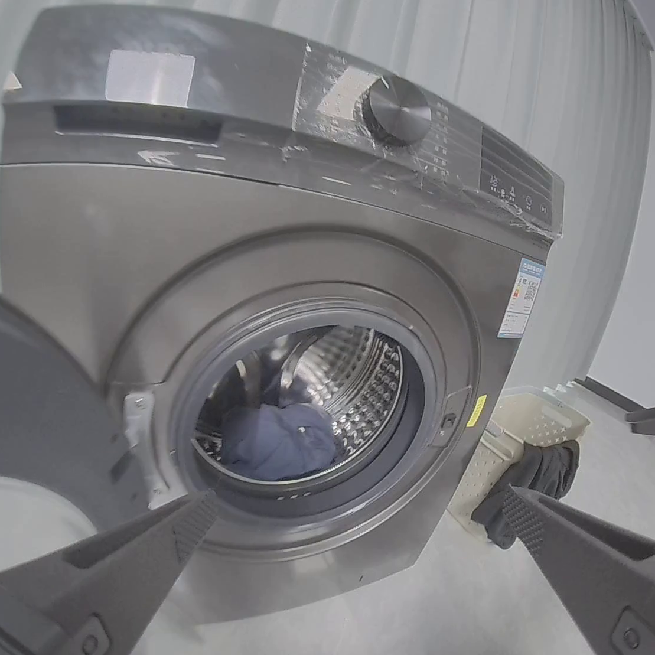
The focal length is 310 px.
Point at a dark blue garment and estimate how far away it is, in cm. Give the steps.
Pixel: (269, 442)
Edges: (277, 406), (280, 480)
Size in pixels = √((280 − 277)² + (480 − 406)²) = 74 px
True size ≈ 11.9 cm
Distance = focal length × true size / size in pixels = 310 × 11.9 / 74 = 49.9 cm
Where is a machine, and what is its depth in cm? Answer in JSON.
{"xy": [241, 215], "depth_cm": 21.2}
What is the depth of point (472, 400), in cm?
43.2
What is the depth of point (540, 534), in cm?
6.9
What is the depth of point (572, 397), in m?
1.85
